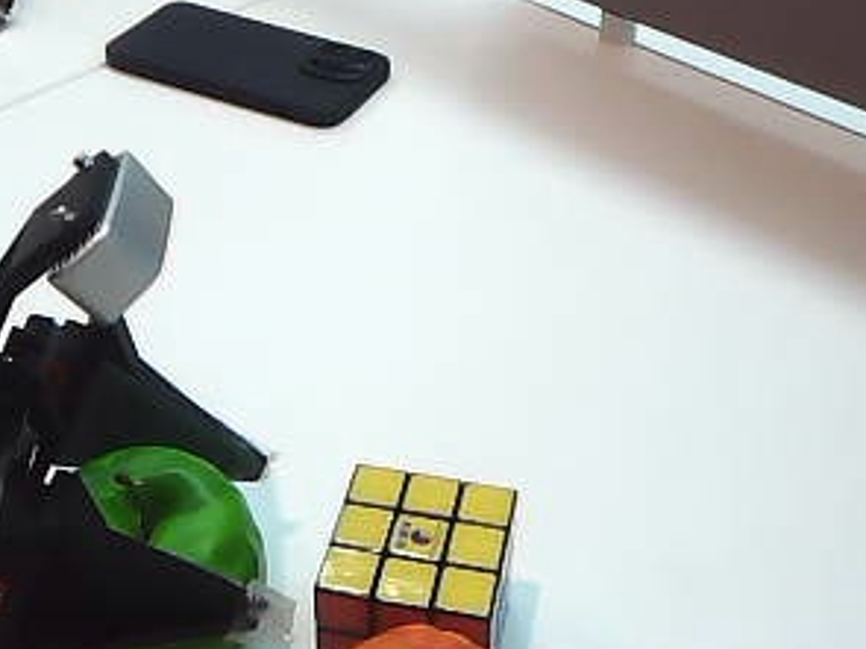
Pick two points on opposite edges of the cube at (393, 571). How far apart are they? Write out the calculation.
Physical size ≈ 5.7 cm
Endpoints: (324, 563), (502, 585)
Size in pixels = √((502 − 324)² + (585 − 563)²) = 179 px
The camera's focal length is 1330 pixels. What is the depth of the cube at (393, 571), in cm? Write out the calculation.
Depth = focal length × physical size ÷ size in pixels = 1330 × 5.7 ÷ 179 = 42.4 cm
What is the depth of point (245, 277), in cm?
64.3
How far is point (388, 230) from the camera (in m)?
0.677
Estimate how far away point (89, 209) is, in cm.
36.9
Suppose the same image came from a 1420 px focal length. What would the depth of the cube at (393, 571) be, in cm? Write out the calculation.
Depth = focal length × physical size ÷ size in pixels = 1420 × 5.7 ÷ 179 = 45.2 cm
